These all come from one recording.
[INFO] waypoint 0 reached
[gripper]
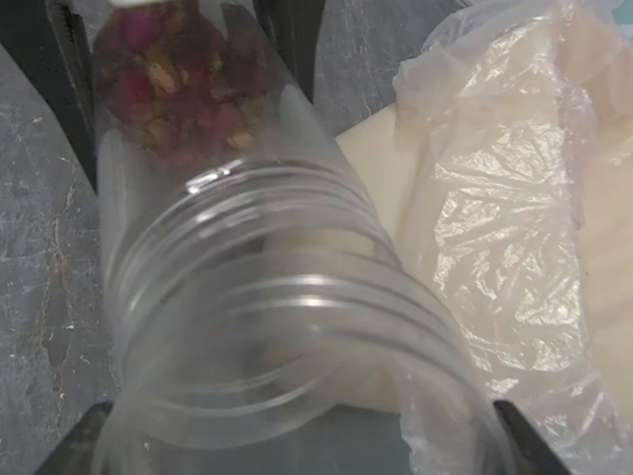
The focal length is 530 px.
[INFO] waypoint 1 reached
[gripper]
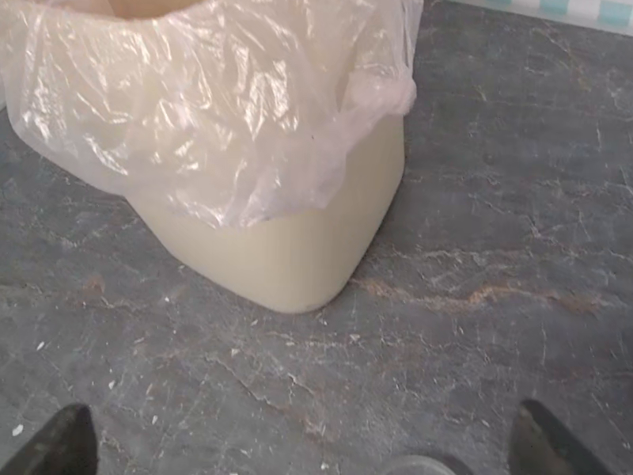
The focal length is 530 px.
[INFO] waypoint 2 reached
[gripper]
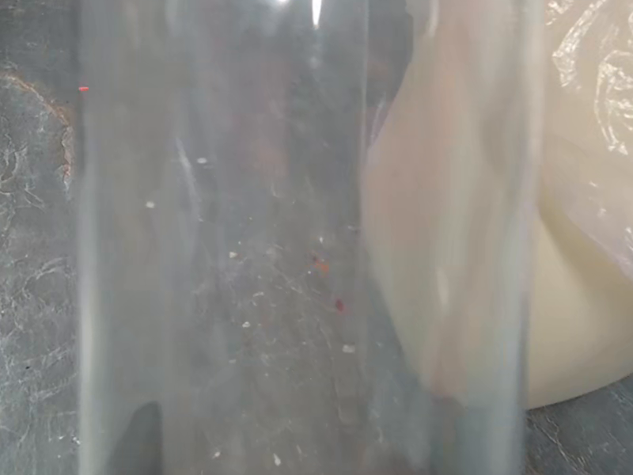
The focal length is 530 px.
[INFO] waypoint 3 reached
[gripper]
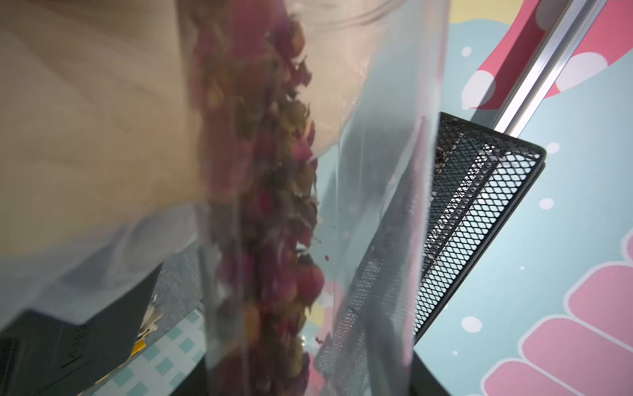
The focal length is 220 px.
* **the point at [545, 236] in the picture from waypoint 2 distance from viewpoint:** 22.7 cm
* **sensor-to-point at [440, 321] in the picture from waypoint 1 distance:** 39.1 cm
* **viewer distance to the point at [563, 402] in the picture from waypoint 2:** 38.0 cm
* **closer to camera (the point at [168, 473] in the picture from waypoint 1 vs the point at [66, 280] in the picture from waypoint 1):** the point at [168, 473] in the picture from waypoint 1
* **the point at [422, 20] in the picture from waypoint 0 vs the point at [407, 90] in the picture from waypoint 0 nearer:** the point at [407, 90] in the picture from waypoint 0
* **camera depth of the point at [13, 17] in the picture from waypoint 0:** 13.0 cm
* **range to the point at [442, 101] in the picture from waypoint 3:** 34.4 cm
